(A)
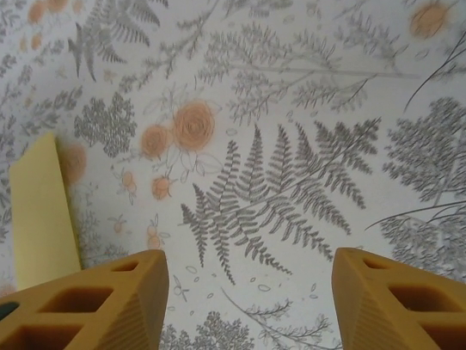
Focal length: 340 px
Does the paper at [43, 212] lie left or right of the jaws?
left
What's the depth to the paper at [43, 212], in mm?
339
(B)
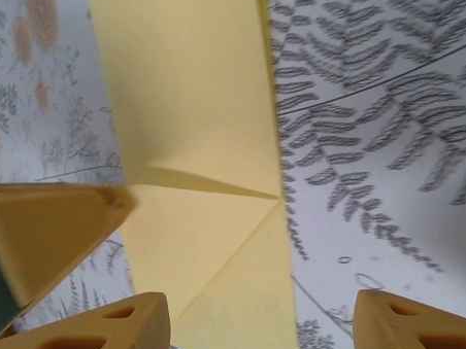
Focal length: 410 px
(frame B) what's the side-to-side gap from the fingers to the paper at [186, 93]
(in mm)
left by 28
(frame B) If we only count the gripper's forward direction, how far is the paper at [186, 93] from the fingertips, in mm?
78
